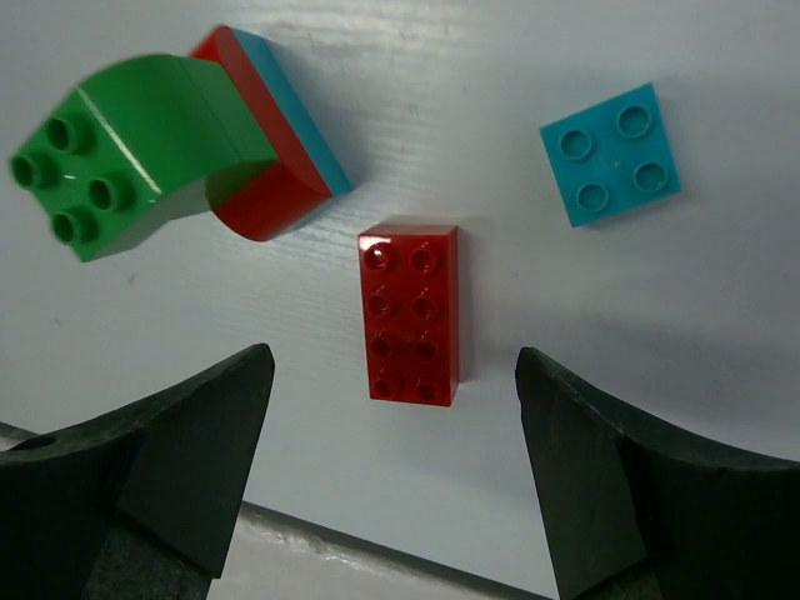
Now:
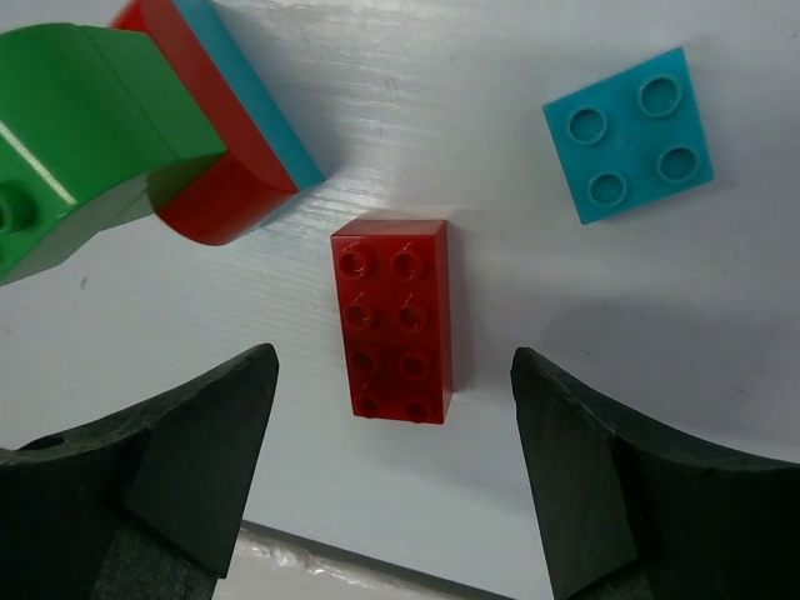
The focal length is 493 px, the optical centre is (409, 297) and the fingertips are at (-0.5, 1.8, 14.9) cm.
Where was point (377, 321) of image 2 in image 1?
[395, 310]
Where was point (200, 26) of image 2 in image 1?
[257, 59]
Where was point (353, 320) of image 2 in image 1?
[374, 309]
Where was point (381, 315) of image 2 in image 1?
[399, 305]
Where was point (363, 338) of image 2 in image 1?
[382, 325]
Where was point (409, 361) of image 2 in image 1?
[422, 346]
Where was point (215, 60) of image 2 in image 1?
[269, 87]
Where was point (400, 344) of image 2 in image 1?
[415, 330]
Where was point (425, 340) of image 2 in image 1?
[437, 328]
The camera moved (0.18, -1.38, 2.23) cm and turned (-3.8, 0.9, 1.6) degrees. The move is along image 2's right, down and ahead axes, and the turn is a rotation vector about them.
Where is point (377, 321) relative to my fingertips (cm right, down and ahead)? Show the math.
In image 1: (395, 310)
Lens distortion: small
Without the rotation = (395, 310) rotated by (3.8, -0.9, -1.6) degrees = (387, 278)
Disparity in y = 278 - 321 = -43 px
Pixels from centre = 278 - 297 = -19 px
Depth = (focal length * move down - pixels from centre * move ahead) / disparity = (493 * (-1.38) - (-19) * 2.23) / (-43) = (-680.34 - (-42.37)) / (-43) = -637.97 / (-43) = 14.8 cm
Right of the camera = (x - centre x) * depth / focal length = (377 - 409) * 14.8 / 493 = -1.0 cm
Down from the camera = (y - centre y) * depth / focal length = (321 - 297) * 14.8 / 493 = 0.7 cm
From the fingertips = (right, down, depth) - fingertips = (-1.0, 0.7, 14.8) - (-0.5, 1.8, 14.9) = (-0.5, -1.1, -0.1) cm
If I closed now, would that point be between the fingertips? maybe
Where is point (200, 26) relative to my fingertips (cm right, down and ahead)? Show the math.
In image 1: (257, 59)
Lens distortion: small
Without the rotation = (257, 59) rotated by (3.8, -0.9, -1.6) degrees = (236, 21)
Disparity in x = 236 - 200 = 36 px
Pixels from centre = 236 - 409 = -173 px
Depth = (focal length * move right - pixels from centre * move ahead) / disparity = (493 * 0.18 - (-173) * 2.23) / 36 = (88.74 - (-385.79)) / 36 = 474.53 / 36 = 13.2 cm
Right of the camera ~ -5.7 cm
Down from the camera ~ -7.4 cm
From the fingertips = (right, down, depth) - fingertips = (-5.7, -7.4, 13.2) - (-0.5, 1.8, 14.9) = (-5.2, -9.2, -1.7) cm
If I closed now, would that point be between the fingertips? no
